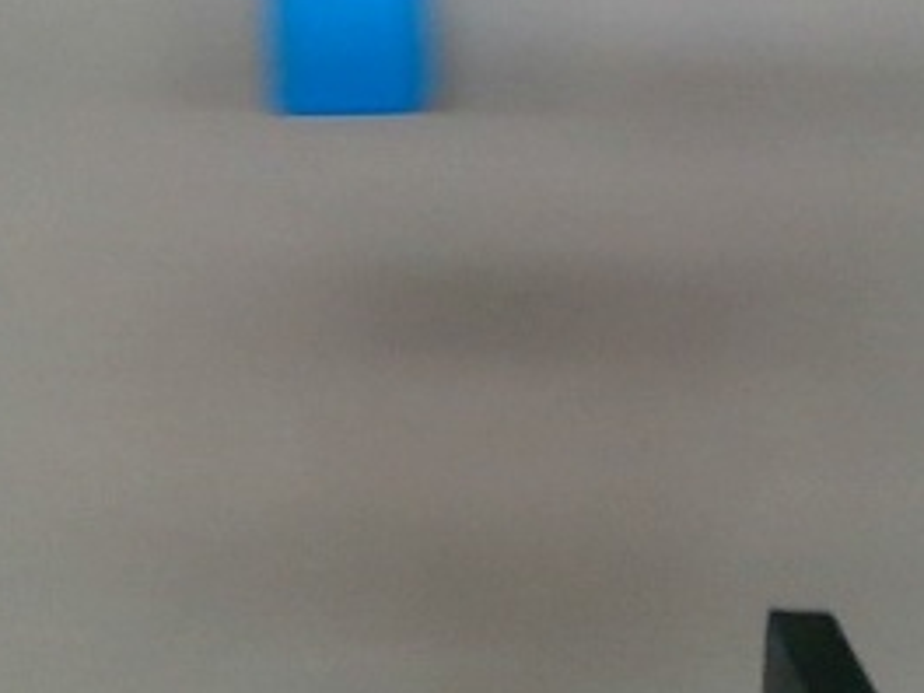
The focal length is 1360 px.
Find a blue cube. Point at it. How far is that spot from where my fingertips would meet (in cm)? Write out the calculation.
Where the fingertips would meet: at (378, 638), depth ≈ 16.4 cm
Blue cube: at (344, 26), depth ≈ 46.9 cm
Forward = object depth − fingertip depth = 46.9 − 16.4 = 30.5 cm
Right of the fingertips ≈ -3.2 cm
Down from the fingertips ≈ -10.1 cm
Total distance = √(forward² + right² + down²) = √(30.5² + (-3.2)² + (-10.1)²) = 32.3 cm
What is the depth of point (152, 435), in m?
0.558
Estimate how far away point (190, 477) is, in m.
0.561
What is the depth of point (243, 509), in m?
0.563
